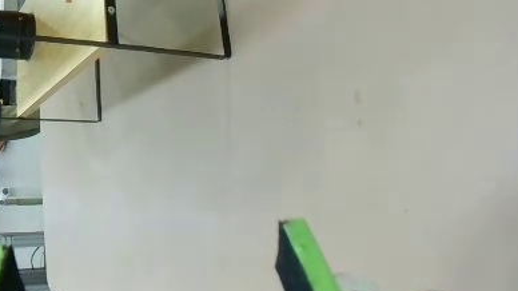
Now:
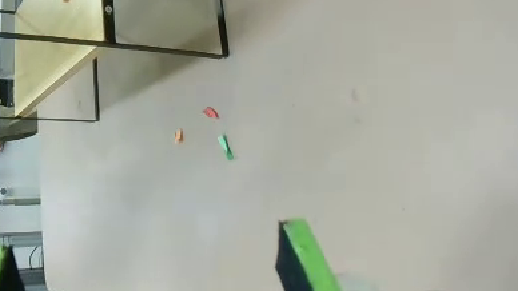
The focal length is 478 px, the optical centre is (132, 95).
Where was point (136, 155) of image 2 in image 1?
[138, 156]
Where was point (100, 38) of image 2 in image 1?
[103, 38]
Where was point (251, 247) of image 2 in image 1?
[252, 248]
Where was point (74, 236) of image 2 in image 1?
[75, 237]
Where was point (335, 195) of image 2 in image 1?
[336, 196]
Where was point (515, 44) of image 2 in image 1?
[516, 46]
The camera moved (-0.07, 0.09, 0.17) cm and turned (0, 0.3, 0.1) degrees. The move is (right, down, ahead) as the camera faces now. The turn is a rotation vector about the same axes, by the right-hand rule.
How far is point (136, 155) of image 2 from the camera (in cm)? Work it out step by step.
Match in image 1: (138, 156)
Lens distortion: small
With the camera's turn undone = (138, 156) rotated by (0, -0.3, -0.1) degrees = (136, 156)
Shift in y = 156 − 155 = 1 px, too small to triangulate
Depth by eye ≈ 76.6 cm
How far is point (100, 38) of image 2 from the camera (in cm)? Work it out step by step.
Match in image 1: (103, 38)
Lens distortion: small
With the camera's turn undone = (103, 38) rotated by (0, -0.3, -0.1) degrees = (100, 38)
Shift in x = 100 − 100 = 0 px, too small to triangulate
Depth by eye ≈ 49.6 cm
